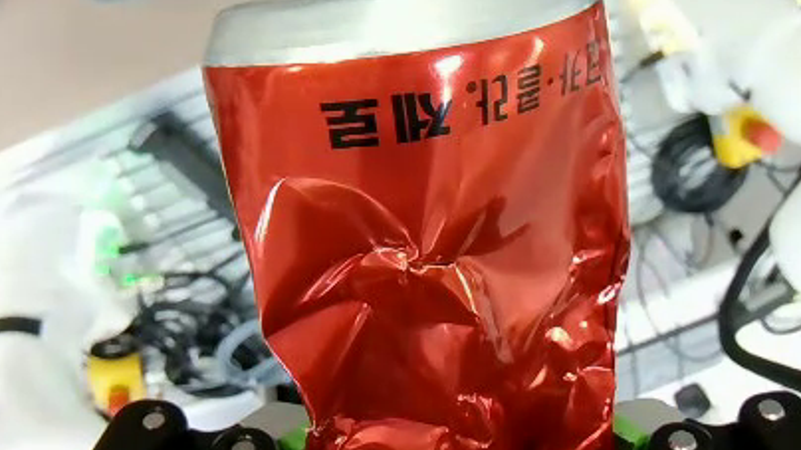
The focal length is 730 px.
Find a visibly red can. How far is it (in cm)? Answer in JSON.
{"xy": [419, 125], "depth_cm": 9.2}
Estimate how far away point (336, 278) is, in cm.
9.9
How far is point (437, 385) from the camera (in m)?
0.100
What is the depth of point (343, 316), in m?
0.100
